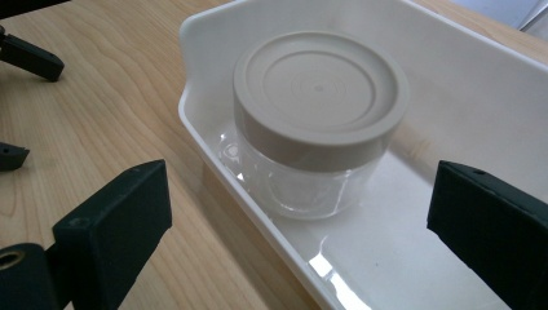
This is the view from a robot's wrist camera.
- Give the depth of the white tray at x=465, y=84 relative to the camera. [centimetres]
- Roughly 16.3 centimetres.
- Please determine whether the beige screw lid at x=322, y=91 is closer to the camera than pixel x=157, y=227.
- nope
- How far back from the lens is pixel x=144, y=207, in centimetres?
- Estimated at 7.5 centimetres.
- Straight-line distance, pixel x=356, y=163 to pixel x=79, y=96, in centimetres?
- Close to 24.6 centimetres.
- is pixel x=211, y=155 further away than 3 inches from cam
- yep
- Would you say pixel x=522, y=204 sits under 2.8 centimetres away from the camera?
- nope
